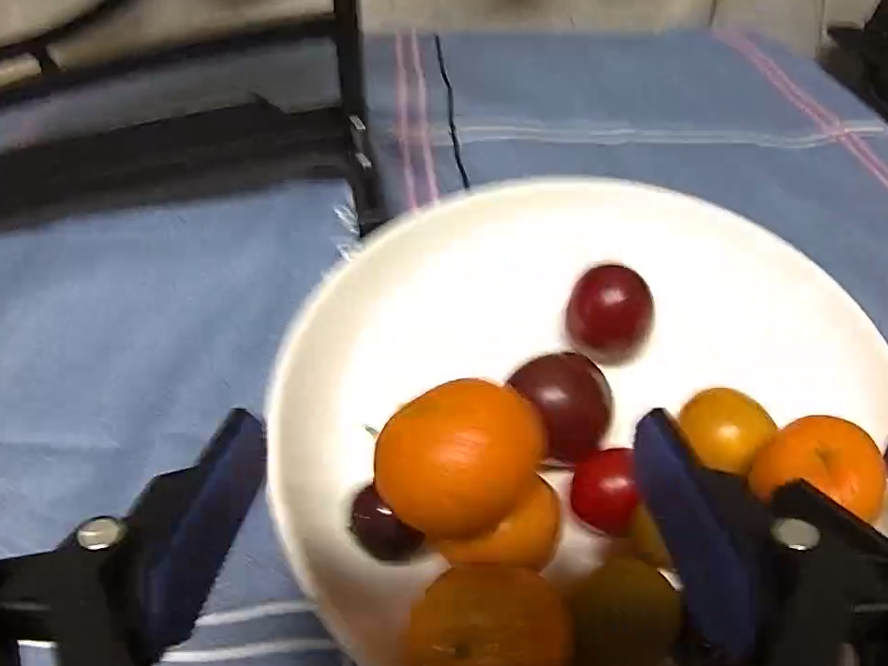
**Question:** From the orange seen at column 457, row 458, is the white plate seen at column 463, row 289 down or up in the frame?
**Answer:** Up

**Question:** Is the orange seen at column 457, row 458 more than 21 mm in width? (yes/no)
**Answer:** Yes

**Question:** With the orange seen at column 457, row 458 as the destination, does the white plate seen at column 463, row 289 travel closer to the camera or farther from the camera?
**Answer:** Closer

